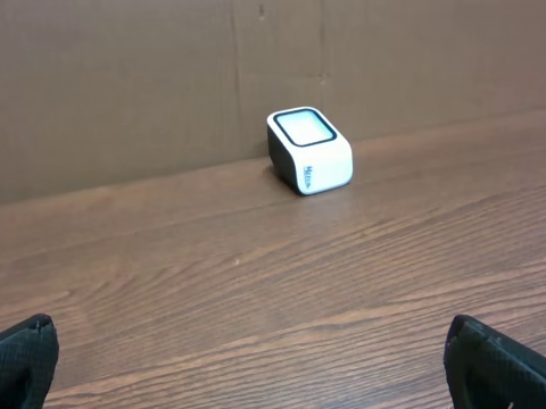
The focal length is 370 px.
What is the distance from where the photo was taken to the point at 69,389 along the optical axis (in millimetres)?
271

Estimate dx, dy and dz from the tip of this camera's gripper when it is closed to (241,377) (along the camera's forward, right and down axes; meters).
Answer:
(0.183, -0.016, 0.097)

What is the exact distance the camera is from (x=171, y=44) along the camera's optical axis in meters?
0.54

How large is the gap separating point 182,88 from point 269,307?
38.8 centimetres

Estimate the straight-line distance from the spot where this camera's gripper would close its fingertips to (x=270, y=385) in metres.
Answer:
0.20

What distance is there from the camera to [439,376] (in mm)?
92

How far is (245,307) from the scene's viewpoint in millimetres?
341

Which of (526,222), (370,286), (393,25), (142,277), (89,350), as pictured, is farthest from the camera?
(393,25)

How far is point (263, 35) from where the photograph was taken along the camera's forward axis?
57.3 cm

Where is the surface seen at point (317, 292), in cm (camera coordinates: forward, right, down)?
(35.5, 4.2, 8.4)

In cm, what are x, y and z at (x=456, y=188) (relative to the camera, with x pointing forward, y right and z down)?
(52.3, 25.0, -2.2)

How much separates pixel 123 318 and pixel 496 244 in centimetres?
38.8

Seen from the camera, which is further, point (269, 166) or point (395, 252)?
point (269, 166)

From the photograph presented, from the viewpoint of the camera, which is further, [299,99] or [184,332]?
[299,99]

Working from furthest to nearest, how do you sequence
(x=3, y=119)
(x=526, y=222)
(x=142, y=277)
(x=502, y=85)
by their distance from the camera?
1. (x=502, y=85)
2. (x=3, y=119)
3. (x=526, y=222)
4. (x=142, y=277)

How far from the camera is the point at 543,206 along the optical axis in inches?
18.54

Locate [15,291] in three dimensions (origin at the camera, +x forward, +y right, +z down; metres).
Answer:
(0.372, -0.275, 0.093)

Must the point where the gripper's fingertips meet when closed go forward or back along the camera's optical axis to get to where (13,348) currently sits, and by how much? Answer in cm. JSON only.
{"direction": "back", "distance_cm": 2.1}

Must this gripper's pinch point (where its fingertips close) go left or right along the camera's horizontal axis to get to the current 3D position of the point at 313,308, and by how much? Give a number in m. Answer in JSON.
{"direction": "right", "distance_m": 0.044}

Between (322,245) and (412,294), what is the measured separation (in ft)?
0.36

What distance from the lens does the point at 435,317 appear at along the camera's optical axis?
12.74 inches

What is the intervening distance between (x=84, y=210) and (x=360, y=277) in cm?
39.4

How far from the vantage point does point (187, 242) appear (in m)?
0.44

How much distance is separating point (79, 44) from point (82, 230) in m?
0.27

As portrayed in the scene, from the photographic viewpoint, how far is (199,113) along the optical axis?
597 mm

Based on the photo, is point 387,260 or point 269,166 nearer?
point 387,260

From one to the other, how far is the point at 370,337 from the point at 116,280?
25.9cm
